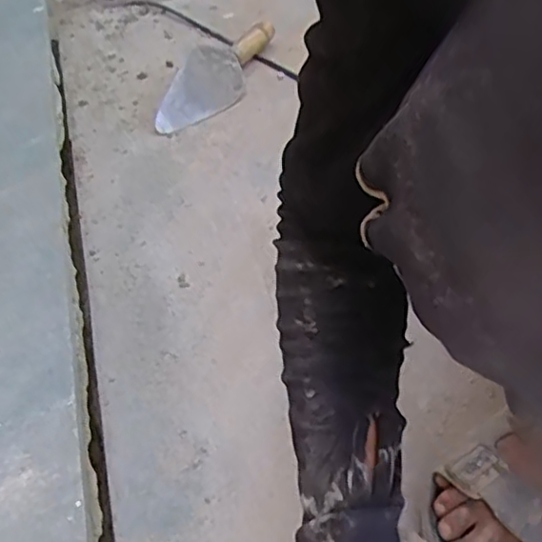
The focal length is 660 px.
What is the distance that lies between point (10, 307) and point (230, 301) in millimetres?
215

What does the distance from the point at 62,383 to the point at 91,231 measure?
32.0 centimetres

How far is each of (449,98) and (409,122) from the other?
0.045ft

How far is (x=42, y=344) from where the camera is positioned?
0.510m

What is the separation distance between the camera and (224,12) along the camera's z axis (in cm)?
115.4

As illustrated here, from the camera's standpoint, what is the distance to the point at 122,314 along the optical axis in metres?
0.665

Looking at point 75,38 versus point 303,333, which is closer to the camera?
point 303,333

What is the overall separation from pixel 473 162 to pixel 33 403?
404mm

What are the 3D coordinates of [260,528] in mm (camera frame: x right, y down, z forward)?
(-8, 194, 494)

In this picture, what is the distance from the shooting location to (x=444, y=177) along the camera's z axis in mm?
167

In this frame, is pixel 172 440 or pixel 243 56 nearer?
pixel 172 440

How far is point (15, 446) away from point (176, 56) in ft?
2.553

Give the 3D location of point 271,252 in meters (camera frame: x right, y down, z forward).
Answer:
(0.001, -0.020, 0.728)

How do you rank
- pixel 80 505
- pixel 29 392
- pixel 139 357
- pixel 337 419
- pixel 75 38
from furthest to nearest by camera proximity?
pixel 75 38, pixel 139 357, pixel 29 392, pixel 80 505, pixel 337 419

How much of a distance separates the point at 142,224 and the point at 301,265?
44.2 cm

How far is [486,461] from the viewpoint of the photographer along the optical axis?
467 mm

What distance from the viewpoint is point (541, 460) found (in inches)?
18.06

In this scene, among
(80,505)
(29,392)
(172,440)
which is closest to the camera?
(80,505)

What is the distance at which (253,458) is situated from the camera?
53.9 centimetres

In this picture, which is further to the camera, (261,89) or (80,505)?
(261,89)

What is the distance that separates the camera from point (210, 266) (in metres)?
0.715

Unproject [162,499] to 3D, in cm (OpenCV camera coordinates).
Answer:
(-8.6, 18.0, 51.9)

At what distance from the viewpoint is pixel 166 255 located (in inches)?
28.68
